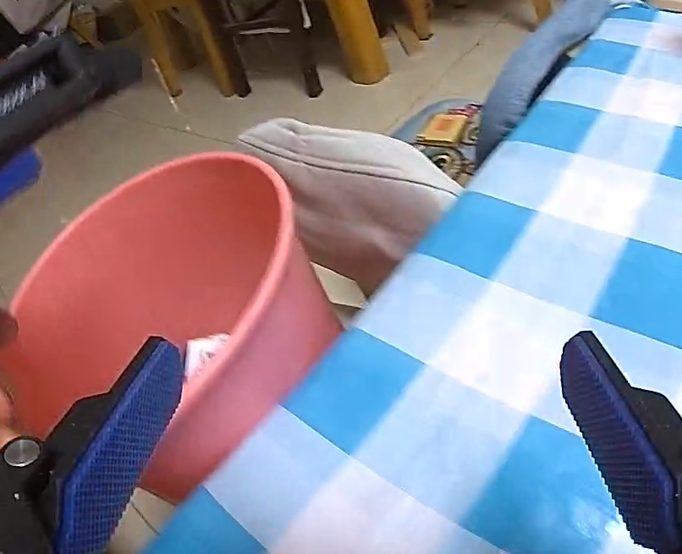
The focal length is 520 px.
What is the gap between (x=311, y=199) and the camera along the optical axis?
1.321ft

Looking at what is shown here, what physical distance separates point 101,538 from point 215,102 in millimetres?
1775

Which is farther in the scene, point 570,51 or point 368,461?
point 570,51

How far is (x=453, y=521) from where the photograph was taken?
188 mm

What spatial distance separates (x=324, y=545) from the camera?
0.197 meters

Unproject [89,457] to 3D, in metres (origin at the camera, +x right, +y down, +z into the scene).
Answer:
(-0.043, 0.032, 0.078)

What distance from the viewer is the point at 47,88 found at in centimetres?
11.0

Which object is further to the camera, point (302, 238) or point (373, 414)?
point (302, 238)

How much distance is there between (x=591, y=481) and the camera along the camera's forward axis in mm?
178

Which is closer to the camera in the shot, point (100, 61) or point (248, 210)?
point (100, 61)

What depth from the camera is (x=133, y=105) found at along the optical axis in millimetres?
1991

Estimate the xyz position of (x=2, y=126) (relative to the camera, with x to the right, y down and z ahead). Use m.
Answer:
(-0.083, -0.033, 0.103)

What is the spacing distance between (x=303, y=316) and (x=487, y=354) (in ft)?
0.301

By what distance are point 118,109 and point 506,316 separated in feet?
7.188

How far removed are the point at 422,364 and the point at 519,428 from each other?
0.187 ft

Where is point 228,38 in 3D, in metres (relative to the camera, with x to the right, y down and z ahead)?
(-0.373, -0.755, 1.527)

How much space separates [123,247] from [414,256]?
21.4cm

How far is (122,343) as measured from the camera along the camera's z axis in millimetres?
371

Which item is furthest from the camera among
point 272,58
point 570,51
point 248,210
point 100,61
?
point 272,58

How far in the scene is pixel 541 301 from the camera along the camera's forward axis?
0.793 feet

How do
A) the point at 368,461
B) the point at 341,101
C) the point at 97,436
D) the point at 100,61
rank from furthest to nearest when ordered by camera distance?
the point at 341,101, the point at 368,461, the point at 100,61, the point at 97,436

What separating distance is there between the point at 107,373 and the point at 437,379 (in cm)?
25.1

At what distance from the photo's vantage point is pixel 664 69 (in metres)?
0.330
